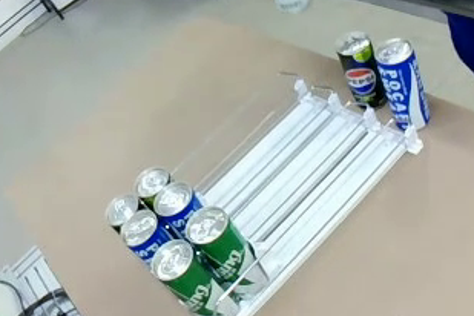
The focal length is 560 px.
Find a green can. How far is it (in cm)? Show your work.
Pixel: (212, 232)
Endpoints: (212, 262), (244, 240)
Apparent span = sqrt((244 - 212)**2 + (262 - 240)**2) = 39 px
Actual span ~ 4.6 cm
Depth = focal length * actual span / apparent span = 560 * 4.6 / 39 = 66.1 cm
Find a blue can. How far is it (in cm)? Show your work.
Pixel: (144, 233)
Endpoints: (131, 249), (159, 221)
Apparent span = sqrt((159 - 131)**2 + (249 - 221)**2) = 40 px
Actual span ~ 4.8 cm
Depth = focal length * actual span / apparent span = 560 * 4.8 / 40 = 67.2 cm
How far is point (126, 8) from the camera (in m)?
3.60
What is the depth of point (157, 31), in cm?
319.7
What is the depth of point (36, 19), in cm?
422.6
